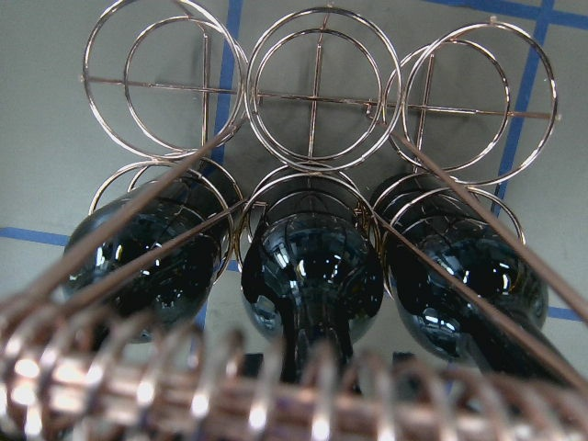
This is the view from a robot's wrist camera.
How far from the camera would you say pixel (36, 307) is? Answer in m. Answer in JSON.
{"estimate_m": 0.131}
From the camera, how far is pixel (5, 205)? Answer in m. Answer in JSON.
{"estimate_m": 0.359}
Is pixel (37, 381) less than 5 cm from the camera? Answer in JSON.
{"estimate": false}
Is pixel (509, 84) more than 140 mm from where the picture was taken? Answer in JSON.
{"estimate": true}
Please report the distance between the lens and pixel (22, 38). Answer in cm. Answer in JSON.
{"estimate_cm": 32.8}
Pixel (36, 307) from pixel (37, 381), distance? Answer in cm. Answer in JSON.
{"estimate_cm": 2.8}
